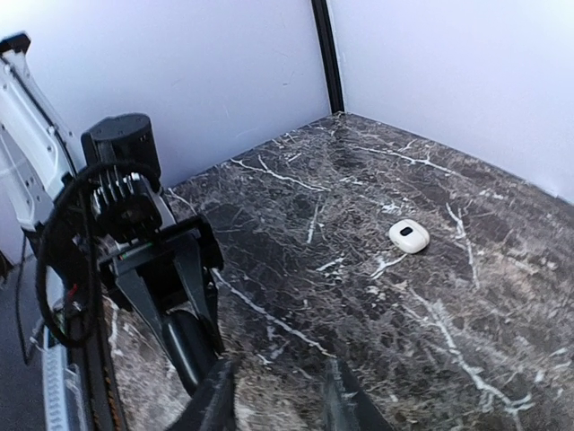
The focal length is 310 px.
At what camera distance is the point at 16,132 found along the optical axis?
239 mm

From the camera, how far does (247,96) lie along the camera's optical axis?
0.730 metres

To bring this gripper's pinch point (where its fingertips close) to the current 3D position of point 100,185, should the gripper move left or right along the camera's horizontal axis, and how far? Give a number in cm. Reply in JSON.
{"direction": "left", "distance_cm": 10.2}

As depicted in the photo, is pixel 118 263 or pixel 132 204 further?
pixel 118 263

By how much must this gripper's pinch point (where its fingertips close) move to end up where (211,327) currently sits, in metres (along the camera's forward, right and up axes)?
(0.097, -0.045, -0.021)

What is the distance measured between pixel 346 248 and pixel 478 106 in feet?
1.294

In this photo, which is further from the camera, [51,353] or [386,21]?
[386,21]

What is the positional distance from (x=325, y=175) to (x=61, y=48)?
604 millimetres

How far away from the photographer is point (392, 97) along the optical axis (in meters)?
0.674

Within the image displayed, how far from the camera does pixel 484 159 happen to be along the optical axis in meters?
0.523

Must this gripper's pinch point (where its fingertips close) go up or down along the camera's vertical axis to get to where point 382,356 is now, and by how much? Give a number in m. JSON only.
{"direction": "down", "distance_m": 0.092}

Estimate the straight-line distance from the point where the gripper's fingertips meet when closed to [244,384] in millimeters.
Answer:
234

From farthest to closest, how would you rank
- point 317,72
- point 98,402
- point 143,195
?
point 317,72, point 98,402, point 143,195

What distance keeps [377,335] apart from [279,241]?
20.6cm

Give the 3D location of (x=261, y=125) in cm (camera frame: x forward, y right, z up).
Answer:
(78.6, -4.5, 23.9)

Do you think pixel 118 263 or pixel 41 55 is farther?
pixel 41 55

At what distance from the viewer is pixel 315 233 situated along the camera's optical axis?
0.453 meters

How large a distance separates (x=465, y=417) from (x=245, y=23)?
818 millimetres

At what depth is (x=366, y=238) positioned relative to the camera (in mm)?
420

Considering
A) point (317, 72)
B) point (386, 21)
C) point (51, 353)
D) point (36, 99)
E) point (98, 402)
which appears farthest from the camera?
point (317, 72)

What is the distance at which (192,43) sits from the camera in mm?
600

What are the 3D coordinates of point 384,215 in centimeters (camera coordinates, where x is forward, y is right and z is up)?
(44.9, 16.1, 0.0)

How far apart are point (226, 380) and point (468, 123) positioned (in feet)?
2.091

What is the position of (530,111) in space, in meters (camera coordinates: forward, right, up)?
(0.388, 0.438, 0.181)

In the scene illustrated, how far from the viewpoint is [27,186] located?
1.100ft

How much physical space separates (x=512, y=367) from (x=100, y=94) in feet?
2.650

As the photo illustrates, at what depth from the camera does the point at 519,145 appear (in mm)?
438
